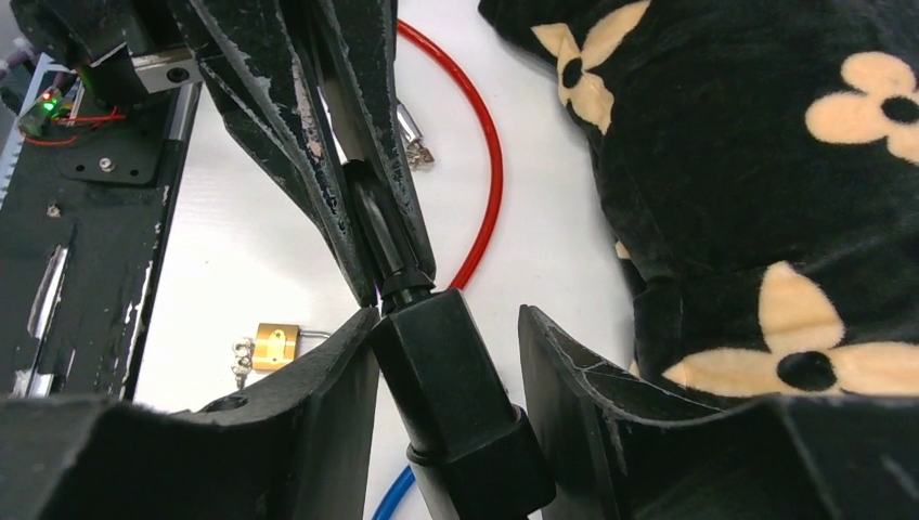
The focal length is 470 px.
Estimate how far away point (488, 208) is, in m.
0.46
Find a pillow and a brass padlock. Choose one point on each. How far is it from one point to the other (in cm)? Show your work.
Pillow: at (741, 102), depth ≈ 35.4 cm
Brass padlock: at (275, 336), depth ≈ 37.3 cm
Gap in the image plane ≈ 40.4 cm
Depth gap = 37.3 − 35.4 = 1.9 cm
Straight-line distance = √(gap in the image plane² + depth gap²) = √(40.4² + 1.9²) = 40.4 cm
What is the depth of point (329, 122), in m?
0.12
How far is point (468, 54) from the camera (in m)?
0.52
